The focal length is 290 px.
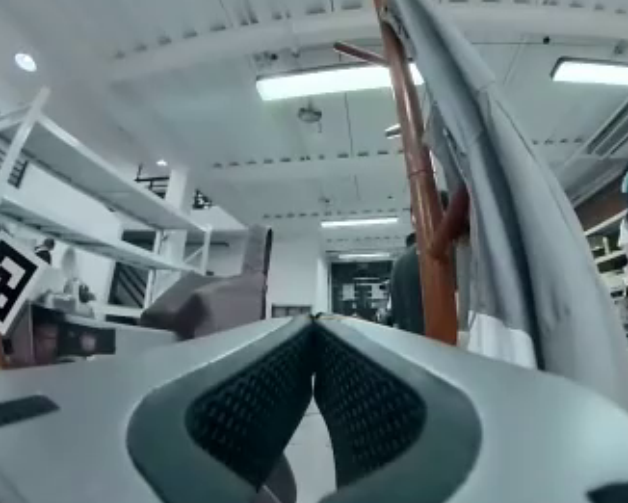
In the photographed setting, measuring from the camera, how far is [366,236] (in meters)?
4.903

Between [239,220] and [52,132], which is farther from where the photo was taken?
[239,220]

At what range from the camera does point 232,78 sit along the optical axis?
6.359 feet

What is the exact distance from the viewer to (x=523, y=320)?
0.460ft

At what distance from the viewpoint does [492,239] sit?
0.523 ft

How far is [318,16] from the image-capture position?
1379 mm

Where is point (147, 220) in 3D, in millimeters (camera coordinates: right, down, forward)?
(-1461, -205, 2384)

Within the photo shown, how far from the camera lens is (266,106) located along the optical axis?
2.286 m

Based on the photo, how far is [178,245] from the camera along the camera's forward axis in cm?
284.5

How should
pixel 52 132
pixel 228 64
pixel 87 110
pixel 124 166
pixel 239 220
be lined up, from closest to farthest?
pixel 52 132 → pixel 228 64 → pixel 87 110 → pixel 124 166 → pixel 239 220

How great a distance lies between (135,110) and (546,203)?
301.4 cm

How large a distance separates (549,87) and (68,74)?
14.258ft

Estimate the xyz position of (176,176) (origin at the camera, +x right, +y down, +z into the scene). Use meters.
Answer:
(-1.489, -0.741, 2.892)

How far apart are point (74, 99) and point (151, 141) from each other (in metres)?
0.923

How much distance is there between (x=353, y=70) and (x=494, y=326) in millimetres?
1717

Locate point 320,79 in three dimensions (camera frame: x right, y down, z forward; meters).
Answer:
(0.039, -1.023, 1.543)

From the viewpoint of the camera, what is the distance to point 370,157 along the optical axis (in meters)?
3.031

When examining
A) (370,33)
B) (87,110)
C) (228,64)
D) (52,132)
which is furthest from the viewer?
(87,110)

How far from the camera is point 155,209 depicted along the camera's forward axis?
2085 mm

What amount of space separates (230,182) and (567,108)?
153.66 inches

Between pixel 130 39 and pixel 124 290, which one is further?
pixel 124 290

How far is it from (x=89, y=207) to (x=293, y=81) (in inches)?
148.09
